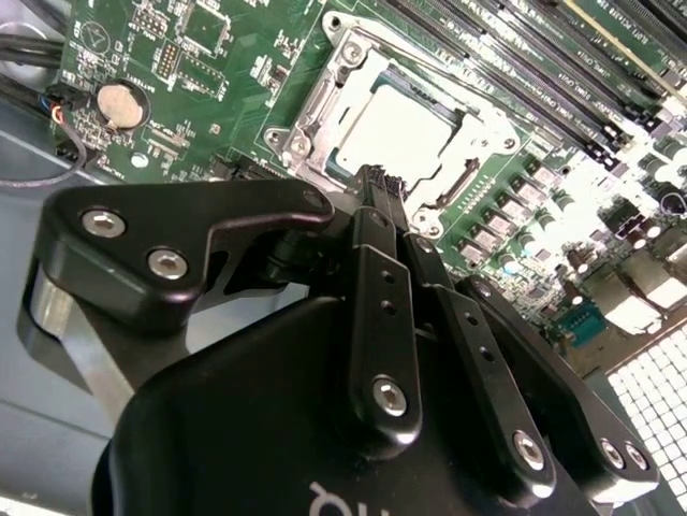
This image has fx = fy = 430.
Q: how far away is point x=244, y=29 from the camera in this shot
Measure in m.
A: 0.175m.
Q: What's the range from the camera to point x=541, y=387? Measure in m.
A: 0.103m.
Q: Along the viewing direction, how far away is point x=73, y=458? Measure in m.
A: 0.118m.
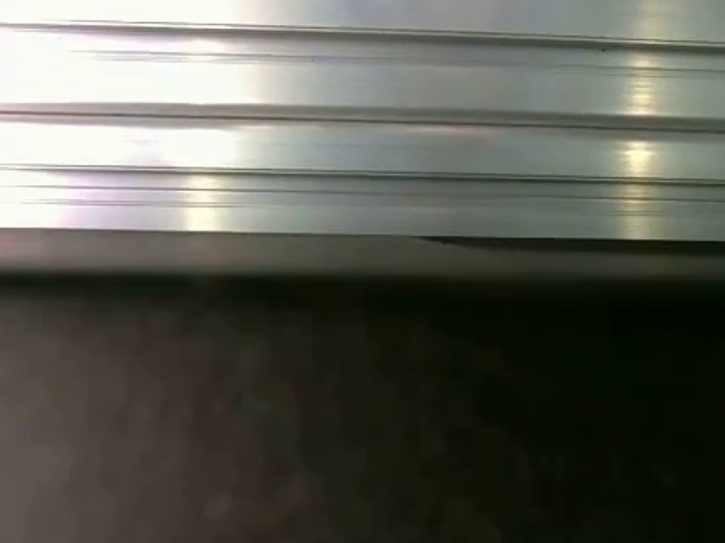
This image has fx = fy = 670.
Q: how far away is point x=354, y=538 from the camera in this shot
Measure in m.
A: 0.174m.
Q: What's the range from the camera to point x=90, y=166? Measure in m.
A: 0.201m.
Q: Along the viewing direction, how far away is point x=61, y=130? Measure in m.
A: 0.200m.
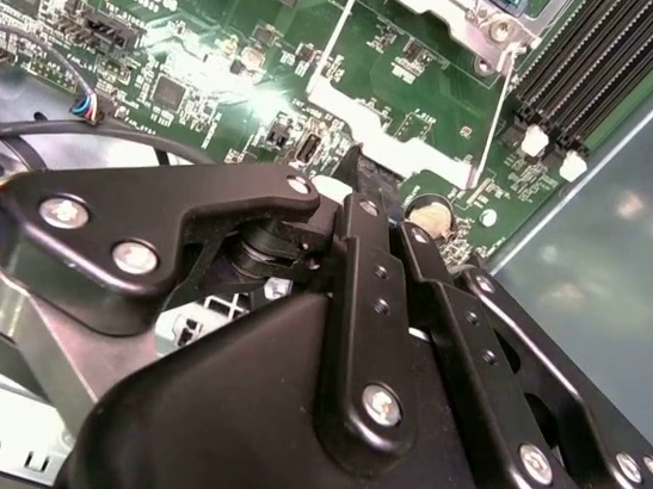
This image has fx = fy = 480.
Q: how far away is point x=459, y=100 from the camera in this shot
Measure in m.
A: 0.186m.
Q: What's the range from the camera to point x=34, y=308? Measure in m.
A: 0.069m.
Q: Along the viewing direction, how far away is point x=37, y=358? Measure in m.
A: 0.071m.
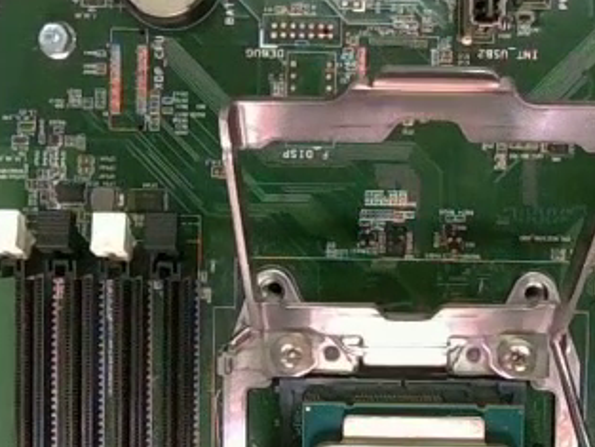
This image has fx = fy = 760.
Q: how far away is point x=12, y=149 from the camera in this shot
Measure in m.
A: 0.165m.
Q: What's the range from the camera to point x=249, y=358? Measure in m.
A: 0.159m.
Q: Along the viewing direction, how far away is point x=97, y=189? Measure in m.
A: 0.163m.
